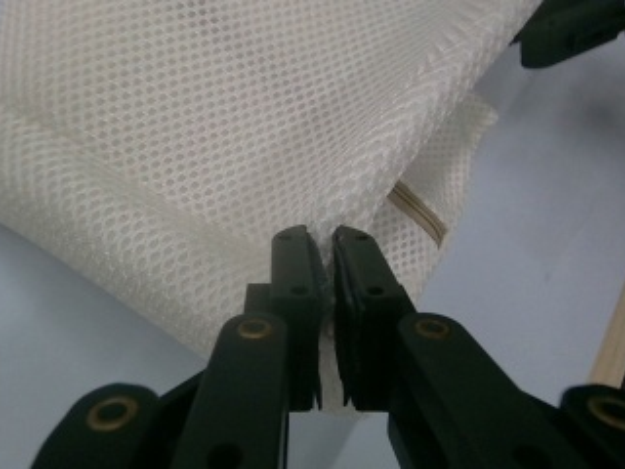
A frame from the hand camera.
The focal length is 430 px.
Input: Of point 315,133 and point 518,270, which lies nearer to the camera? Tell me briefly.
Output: Point 315,133 is closer to the camera.
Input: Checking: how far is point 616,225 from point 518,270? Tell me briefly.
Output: Somewhere around 0.083 m.
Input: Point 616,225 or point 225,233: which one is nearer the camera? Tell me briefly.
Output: Point 225,233 sits closer.
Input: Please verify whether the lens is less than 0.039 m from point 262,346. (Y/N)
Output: N
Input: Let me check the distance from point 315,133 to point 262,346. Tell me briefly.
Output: That's roughly 0.118 m.
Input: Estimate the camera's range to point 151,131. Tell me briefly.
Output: Depth: 0.155 m.
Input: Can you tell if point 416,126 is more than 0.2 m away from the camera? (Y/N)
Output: N
